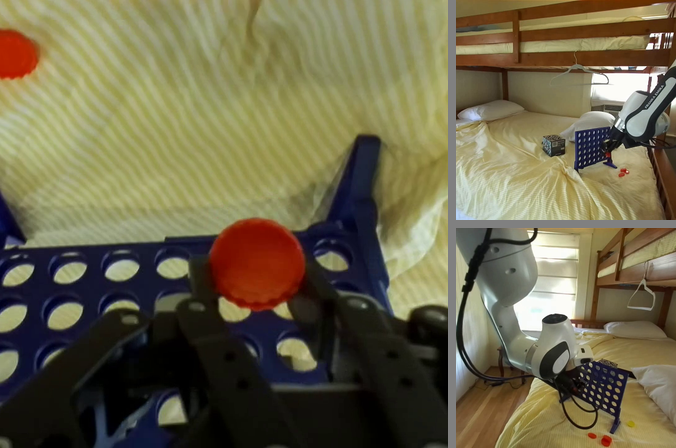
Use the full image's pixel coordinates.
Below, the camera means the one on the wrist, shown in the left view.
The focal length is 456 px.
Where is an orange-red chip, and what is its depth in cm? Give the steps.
Location: (257, 262)
Edges: (212, 272), (304, 256)
Apparent size = √((304 − 212)² + (272 − 256)²) = 93 px
True size ≈ 3.1 cm
Depth = focal length × true size / apparent size = 456 × 3.1 / 93 = 15.2 cm
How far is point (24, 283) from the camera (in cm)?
29.2
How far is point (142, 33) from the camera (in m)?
0.24
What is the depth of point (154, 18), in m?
0.23
